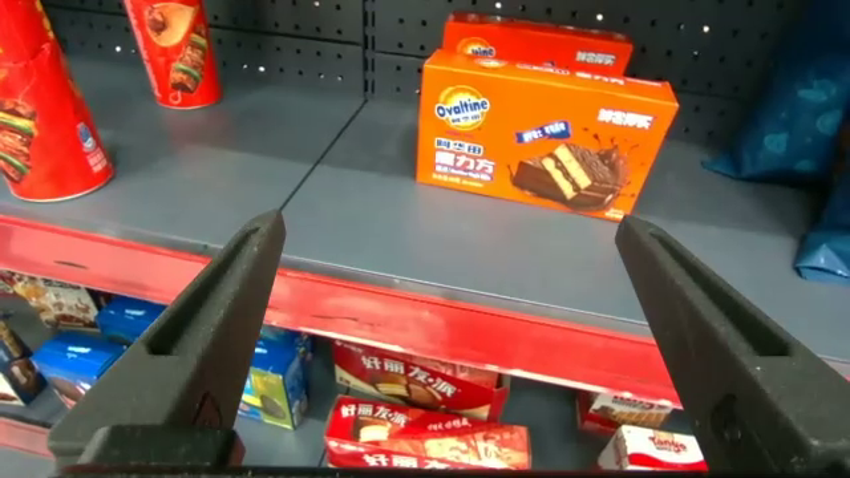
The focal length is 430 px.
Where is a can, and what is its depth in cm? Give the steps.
Pixel: (169, 21)
Edge pixels: (142, 58), (208, 42)
Size in the image = √((208 − 142)² + (58 − 42)²) = 68 px
Physical size ≈ 6.5 cm
Depth = focal length × physical size / size in the image = 430 × 6.5 / 68 = 41.1 cm
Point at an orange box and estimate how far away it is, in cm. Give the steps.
Pixel: (541, 134)
Edge pixels: (419, 119), (656, 154)
Size in the image = √((656 − 419)² + (154 − 119)²) = 240 px
Physical size ≈ 17.5 cm
Depth = focal length × physical size / size in the image = 430 × 17.5 / 240 = 31.4 cm
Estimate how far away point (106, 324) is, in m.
0.571
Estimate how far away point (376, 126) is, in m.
0.430
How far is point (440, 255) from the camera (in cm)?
30.0
